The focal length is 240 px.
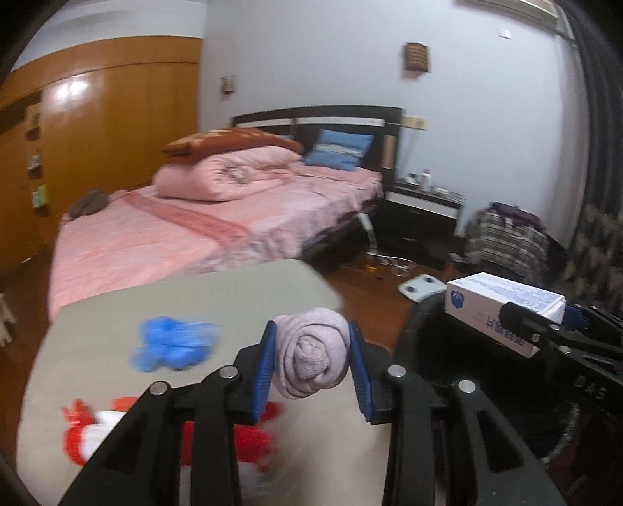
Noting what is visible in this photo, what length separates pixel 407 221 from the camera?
1415mm

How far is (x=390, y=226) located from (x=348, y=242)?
351 millimetres

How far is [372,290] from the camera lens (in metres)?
1.250

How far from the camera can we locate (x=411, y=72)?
121.9cm

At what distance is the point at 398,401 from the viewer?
6.2 cm

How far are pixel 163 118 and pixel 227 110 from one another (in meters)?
0.929

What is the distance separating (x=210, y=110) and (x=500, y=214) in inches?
132.46

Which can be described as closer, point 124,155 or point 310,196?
point 310,196

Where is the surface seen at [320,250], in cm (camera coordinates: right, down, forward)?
(4.2, -7.2, 114.5)

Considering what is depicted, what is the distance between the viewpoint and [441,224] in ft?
4.229

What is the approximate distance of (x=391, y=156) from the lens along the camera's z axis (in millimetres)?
1571

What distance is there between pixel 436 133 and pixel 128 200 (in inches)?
87.46

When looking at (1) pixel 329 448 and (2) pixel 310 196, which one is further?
(2) pixel 310 196

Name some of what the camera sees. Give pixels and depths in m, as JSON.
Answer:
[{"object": "rolled sock", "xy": [311, 356], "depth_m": 0.099}, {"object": "grey table", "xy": [233, 288], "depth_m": 0.395}]

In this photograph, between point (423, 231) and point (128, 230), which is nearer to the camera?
point (128, 230)

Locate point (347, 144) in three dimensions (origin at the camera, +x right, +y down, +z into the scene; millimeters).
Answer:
(264, -896, 1596)

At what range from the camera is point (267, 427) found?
19.7 cm

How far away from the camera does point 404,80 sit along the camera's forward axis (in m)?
1.287
